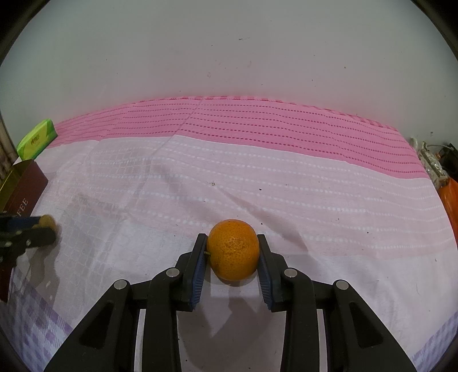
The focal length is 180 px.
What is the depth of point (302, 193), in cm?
15.9
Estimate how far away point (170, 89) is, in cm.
30.2
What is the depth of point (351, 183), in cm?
16.8
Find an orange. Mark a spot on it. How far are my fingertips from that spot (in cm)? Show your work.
Where the fingertips would meet: at (230, 241), depth ≈ 12.9 cm
Orange: at (232, 243), depth ≈ 9.2 cm
Forward = object depth − fingertip depth = 9.2 − 12.9 = -3.7 cm
Right of the fingertips ≈ 0.1 cm
Down from the fingertips ≈ -1.0 cm
Distance = √(forward² + right² + down²) = √((-3.7)² + 0.1² + (-1.0)²) = 3.8 cm
